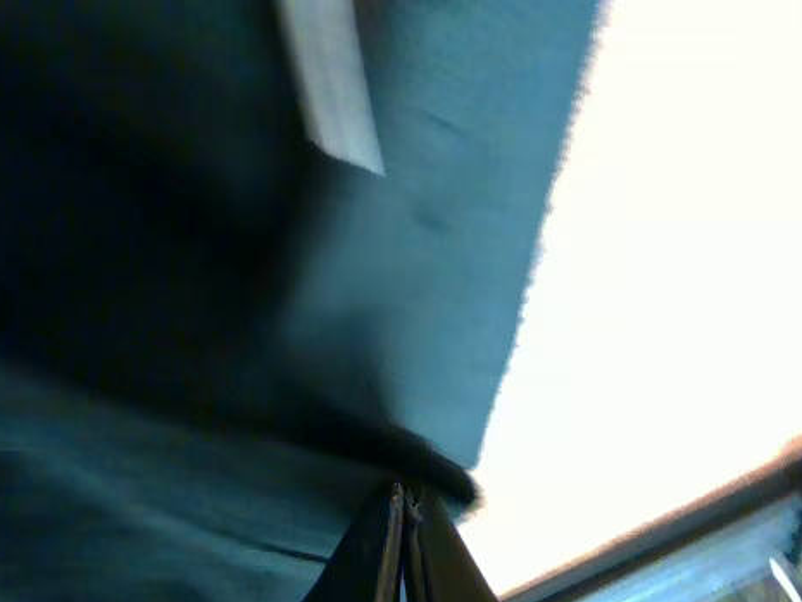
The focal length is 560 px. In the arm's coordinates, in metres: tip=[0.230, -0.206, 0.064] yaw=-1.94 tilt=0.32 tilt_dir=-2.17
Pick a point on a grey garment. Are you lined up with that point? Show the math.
Grey garment: pixel (131, 516)
Going straight down, the gripper lands at: (332, 331)
Gap right in the picture ≈ -0.060 m
Gap up in the picture ≈ -0.052 m
Picture right, in the arm's axes = (cos(yaw), sin(yaw)) = (cos(-1.94), sin(-1.94)) = (-0.361, -0.933)
Picture up, in the arm's axes = (-sin(yaw), cos(yaw)) = (0.933, -0.361)
Move = gap right × picture right + gap up × picture up = -0.060 × (-0.361, -0.933) + (-0.052) × (0.933, -0.361) = (-0.027, 0.075) m
New position = tip + move = (0.230, -0.206) + (-0.027, 0.075) = (0.203, -0.131) m
Length of the move = √((-0.027)² + 0.075²) = 0.080 m
Lined up (within 0.02 m)? 0.080 ≥ 0.02, so no
